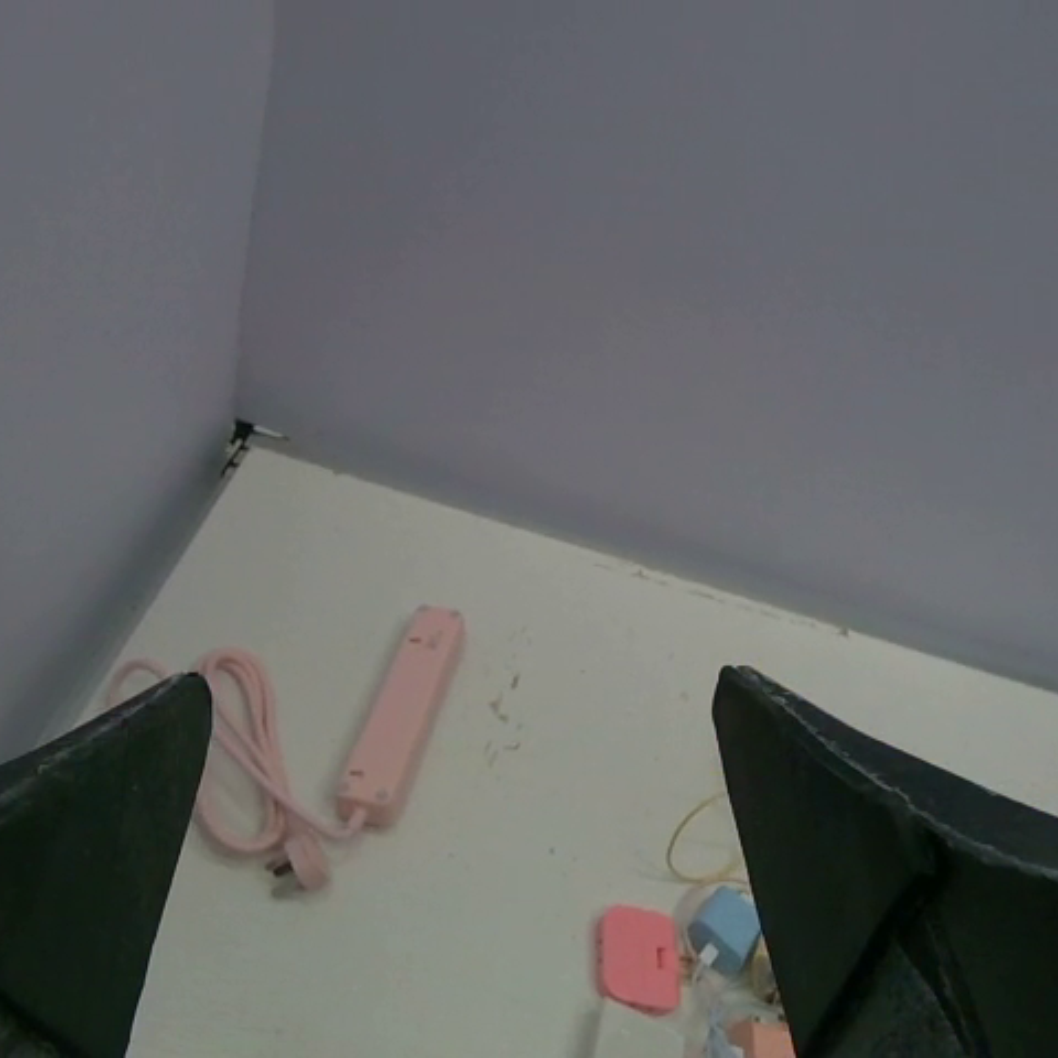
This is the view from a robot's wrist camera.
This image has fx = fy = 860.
| the pink power strip seen at column 402, row 710 width (real) | 47mm |
